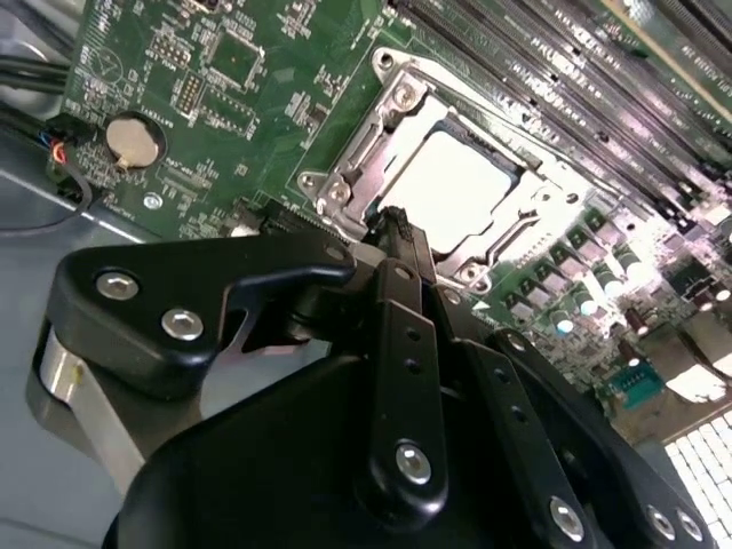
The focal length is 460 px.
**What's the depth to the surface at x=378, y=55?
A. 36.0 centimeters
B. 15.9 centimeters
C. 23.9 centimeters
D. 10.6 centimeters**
B

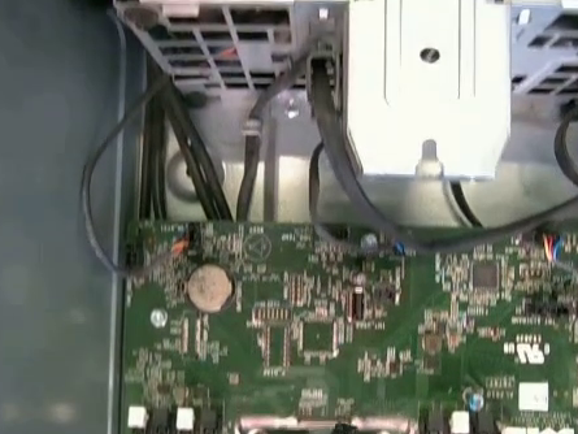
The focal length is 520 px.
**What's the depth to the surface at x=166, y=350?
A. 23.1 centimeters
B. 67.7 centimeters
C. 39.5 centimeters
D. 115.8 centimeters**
A

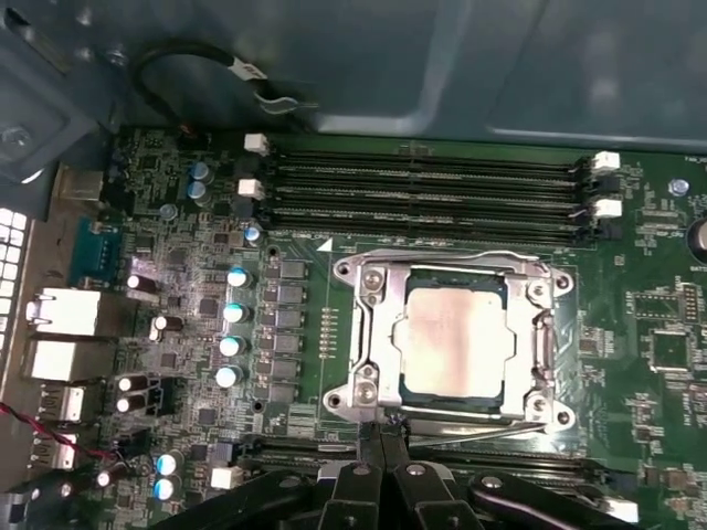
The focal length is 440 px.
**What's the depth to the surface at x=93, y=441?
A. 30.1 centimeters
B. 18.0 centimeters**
B

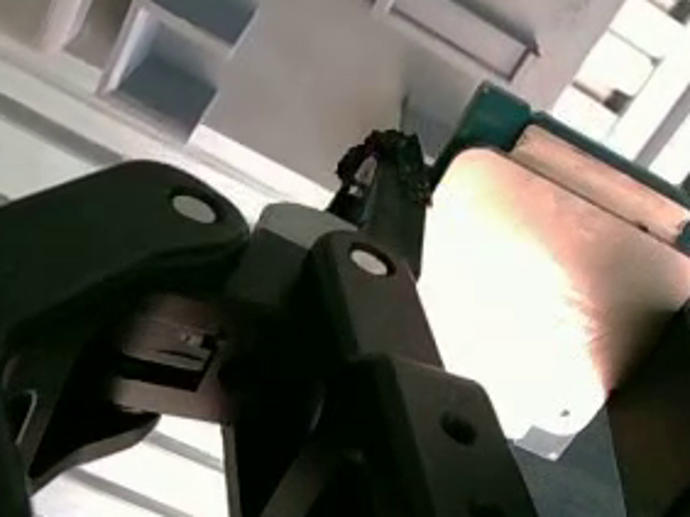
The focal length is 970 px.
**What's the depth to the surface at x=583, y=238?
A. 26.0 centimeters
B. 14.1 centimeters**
B

